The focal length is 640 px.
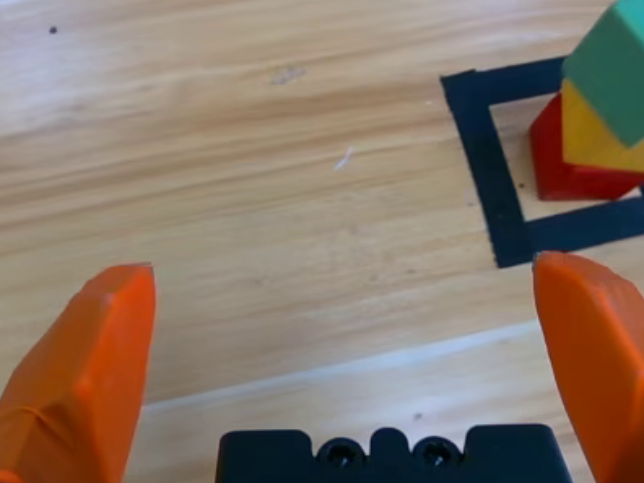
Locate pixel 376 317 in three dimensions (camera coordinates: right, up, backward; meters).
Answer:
(0.025, -0.035, -0.294)

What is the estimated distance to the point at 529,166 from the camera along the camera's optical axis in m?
0.32

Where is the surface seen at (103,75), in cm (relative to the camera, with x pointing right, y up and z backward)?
(-10.9, 8.3, -31.7)

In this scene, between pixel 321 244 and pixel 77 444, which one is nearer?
pixel 77 444

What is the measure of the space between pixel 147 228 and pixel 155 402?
0.08 m

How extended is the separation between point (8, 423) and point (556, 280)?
3.85 inches

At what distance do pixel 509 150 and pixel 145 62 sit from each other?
0.616 feet

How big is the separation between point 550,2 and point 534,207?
11.8 centimetres

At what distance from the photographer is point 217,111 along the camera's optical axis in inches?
12.44

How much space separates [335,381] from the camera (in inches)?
11.20

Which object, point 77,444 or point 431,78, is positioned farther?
point 431,78

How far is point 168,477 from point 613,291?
0.22m

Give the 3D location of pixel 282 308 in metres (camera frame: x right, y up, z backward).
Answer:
(-0.018, -0.030, -0.292)

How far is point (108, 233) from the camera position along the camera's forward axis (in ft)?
0.97

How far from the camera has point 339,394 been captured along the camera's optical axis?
28.3 cm

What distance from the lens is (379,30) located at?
334 millimetres

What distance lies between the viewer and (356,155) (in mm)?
315

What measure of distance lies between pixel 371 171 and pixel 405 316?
7.2 cm

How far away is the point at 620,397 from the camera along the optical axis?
0.10 m

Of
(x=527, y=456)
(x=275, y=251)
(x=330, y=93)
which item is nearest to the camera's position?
(x=527, y=456)

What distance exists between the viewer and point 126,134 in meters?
0.31

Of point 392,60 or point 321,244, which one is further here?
point 392,60

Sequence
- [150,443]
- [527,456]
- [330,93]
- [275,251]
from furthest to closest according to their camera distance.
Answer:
[330,93], [275,251], [150,443], [527,456]
